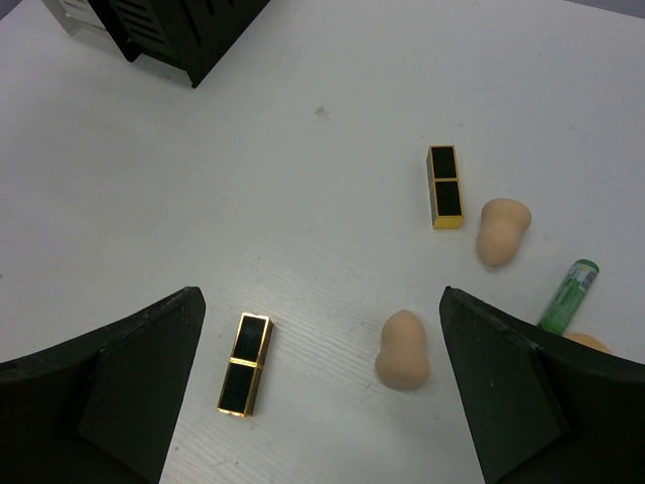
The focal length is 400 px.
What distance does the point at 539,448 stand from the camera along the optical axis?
80 mm

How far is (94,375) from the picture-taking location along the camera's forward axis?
8.1 cm

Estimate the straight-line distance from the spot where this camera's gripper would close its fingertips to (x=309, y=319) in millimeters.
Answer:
186

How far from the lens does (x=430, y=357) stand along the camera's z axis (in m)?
0.308

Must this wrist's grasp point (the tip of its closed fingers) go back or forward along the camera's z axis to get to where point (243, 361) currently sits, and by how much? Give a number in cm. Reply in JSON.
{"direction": "forward", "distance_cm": 15.1}

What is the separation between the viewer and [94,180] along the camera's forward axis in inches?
16.06

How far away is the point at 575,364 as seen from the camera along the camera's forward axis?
74 millimetres

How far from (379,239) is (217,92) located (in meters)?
0.250

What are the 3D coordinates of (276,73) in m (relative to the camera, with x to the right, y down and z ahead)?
(-0.047, -0.187, 0.443)

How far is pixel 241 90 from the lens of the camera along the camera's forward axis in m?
0.437

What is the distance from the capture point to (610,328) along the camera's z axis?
0.993ft

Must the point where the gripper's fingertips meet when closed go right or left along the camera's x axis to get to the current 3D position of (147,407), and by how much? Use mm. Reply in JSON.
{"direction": "left", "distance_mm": 45}

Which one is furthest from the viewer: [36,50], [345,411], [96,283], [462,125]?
[36,50]

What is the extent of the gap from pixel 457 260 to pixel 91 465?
30.5cm

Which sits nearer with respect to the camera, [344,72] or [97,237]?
[97,237]

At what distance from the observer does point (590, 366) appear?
0.072 meters

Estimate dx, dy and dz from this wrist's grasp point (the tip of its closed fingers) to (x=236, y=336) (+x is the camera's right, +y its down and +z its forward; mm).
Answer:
(-64, 54, 160)

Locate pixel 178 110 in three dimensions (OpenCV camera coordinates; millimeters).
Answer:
(-154, -143, 435)

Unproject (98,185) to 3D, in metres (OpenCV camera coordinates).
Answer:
(-0.227, -0.057, 0.406)

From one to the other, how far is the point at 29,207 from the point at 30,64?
216 millimetres

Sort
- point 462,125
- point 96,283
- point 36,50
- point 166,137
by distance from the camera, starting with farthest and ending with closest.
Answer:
point 36,50 → point 166,137 → point 462,125 → point 96,283

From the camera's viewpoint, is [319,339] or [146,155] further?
[146,155]

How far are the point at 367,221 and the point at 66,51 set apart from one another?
0.445 meters

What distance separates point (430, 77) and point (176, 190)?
28.8 cm

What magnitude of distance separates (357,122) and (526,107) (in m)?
0.169

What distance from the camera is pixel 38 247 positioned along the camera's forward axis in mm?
383

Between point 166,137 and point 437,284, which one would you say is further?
point 166,137
